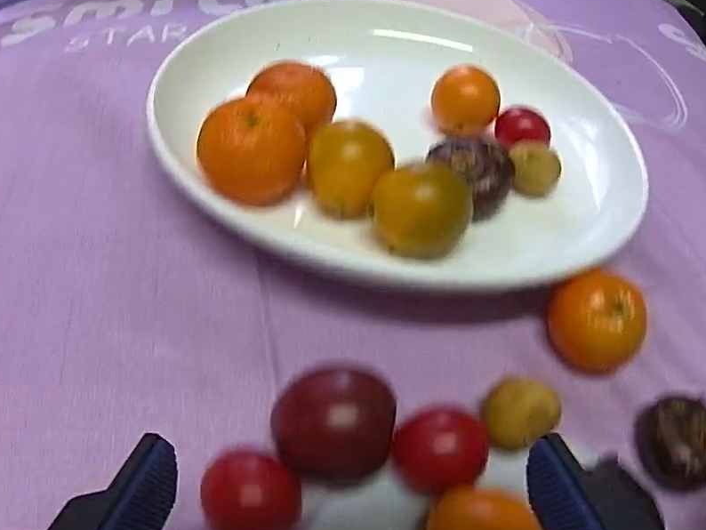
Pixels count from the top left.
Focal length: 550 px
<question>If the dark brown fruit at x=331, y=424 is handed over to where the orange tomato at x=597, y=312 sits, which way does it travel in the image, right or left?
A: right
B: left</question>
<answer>A</answer>
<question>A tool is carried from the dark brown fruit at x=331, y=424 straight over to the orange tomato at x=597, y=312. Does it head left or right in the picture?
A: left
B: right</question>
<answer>B</answer>
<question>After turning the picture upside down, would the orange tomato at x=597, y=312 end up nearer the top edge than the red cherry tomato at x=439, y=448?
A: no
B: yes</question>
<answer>A</answer>
